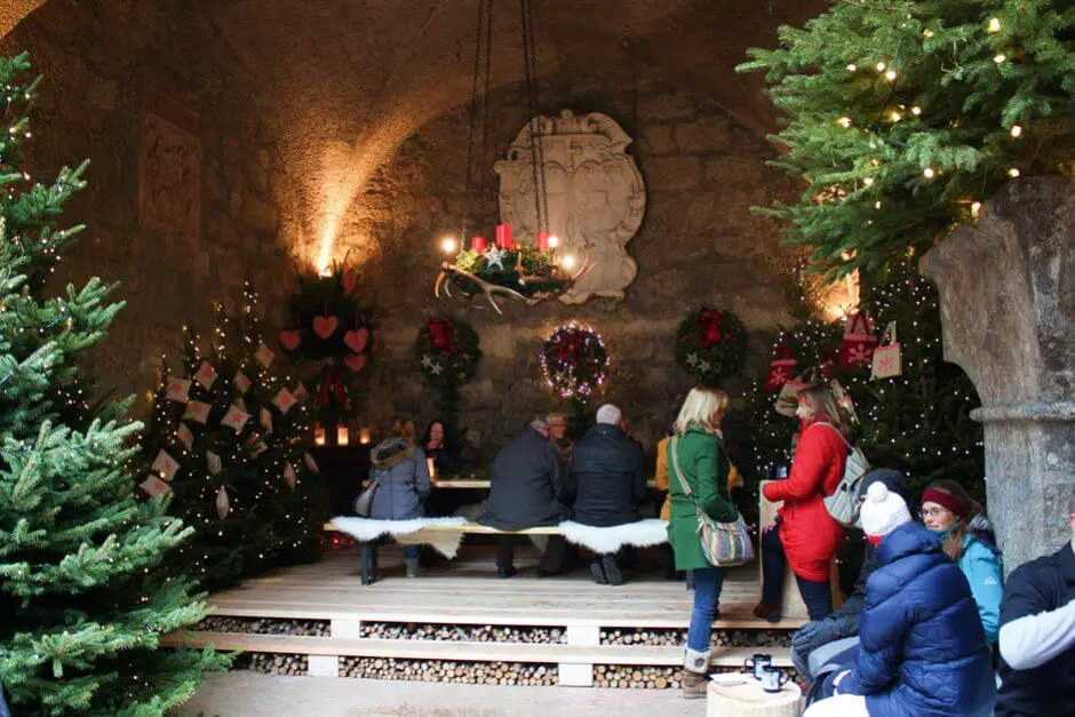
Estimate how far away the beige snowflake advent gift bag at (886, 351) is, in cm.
548.8
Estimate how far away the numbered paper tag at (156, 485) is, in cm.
595.7
